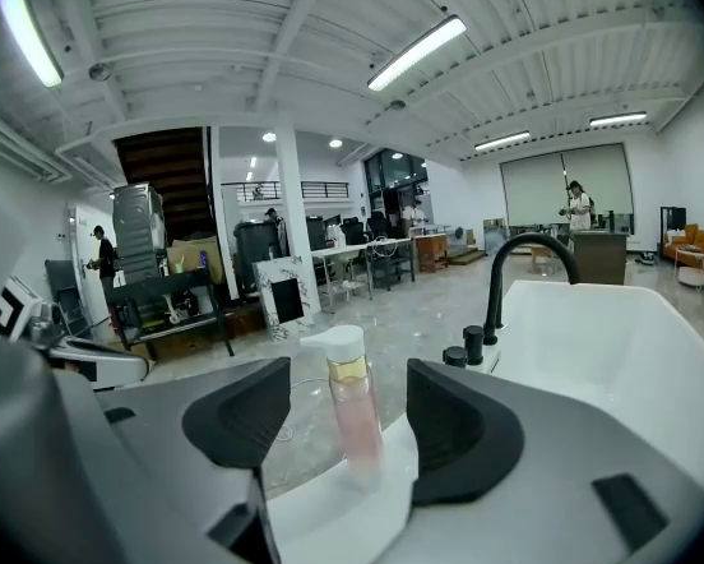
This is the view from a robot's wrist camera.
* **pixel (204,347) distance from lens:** 1775 mm
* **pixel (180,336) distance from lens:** 1685 mm
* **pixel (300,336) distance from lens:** 1882 mm
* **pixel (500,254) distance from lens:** 382 mm
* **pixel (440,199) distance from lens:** 4761 mm
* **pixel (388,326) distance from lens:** 1865 mm
